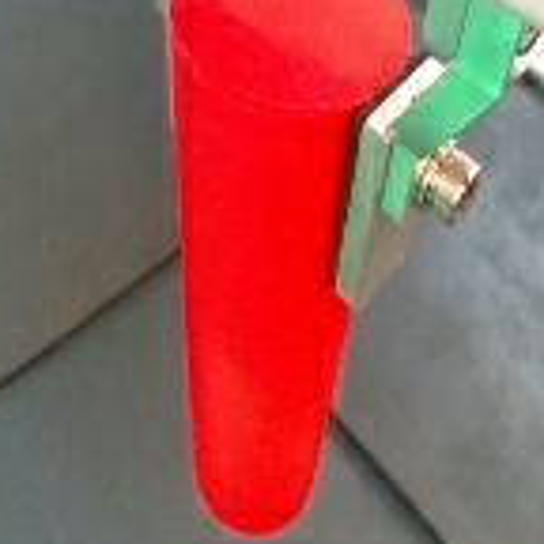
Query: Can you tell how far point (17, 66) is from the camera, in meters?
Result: 0.366 m
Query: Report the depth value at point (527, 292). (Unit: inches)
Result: 14.3 in
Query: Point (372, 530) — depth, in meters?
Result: 0.370 m
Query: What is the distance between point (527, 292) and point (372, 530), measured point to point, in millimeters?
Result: 145 mm
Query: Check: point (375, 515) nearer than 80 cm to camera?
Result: yes
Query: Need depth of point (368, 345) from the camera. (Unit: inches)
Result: 15.6 in
